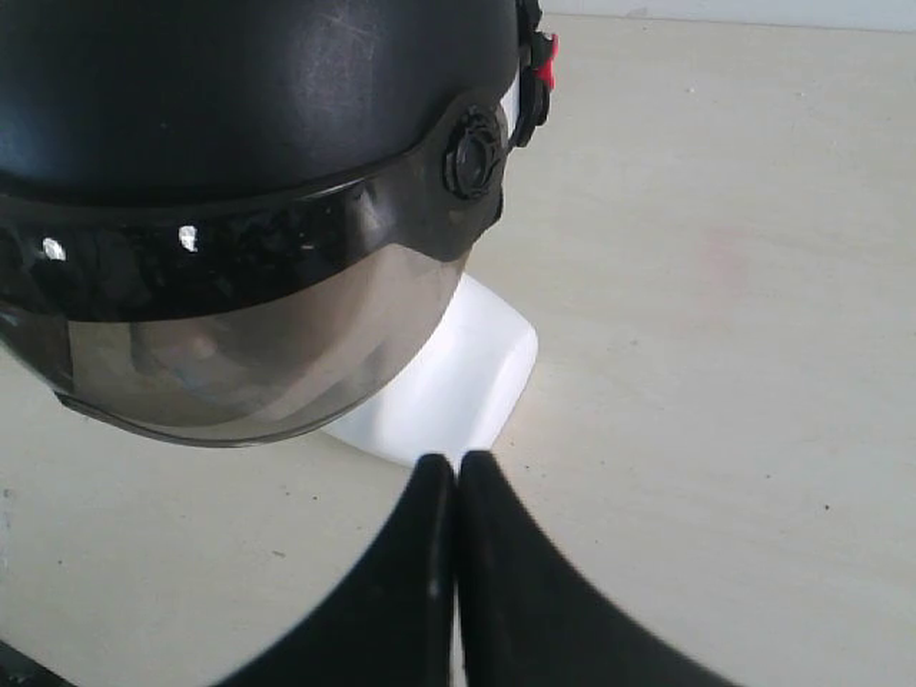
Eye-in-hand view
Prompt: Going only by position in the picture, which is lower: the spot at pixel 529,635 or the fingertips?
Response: The spot at pixel 529,635.

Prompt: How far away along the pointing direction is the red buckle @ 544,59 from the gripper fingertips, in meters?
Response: 0.253 meters.

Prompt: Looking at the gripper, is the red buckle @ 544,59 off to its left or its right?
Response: Right.

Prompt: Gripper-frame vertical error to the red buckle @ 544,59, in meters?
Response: 0.067 meters up.

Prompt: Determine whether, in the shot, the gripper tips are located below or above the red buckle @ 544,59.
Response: Below.

